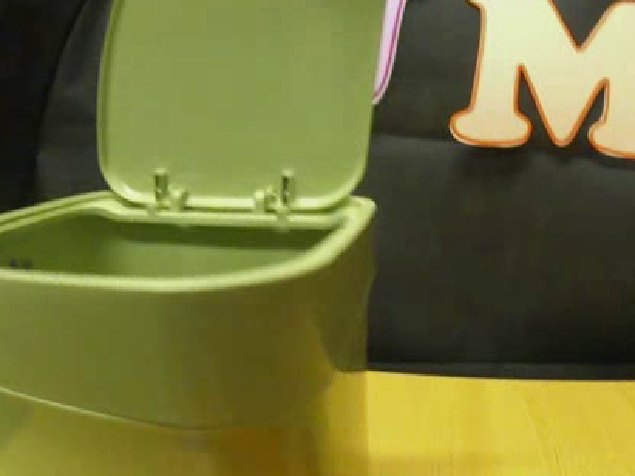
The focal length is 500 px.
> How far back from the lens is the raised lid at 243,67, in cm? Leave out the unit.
27.5
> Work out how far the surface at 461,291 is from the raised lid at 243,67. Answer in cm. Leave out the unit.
49.8
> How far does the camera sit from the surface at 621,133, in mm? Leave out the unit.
556
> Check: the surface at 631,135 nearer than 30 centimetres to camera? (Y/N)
N
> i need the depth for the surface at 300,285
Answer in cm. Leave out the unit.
13.9
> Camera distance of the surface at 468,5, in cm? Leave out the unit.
59.0
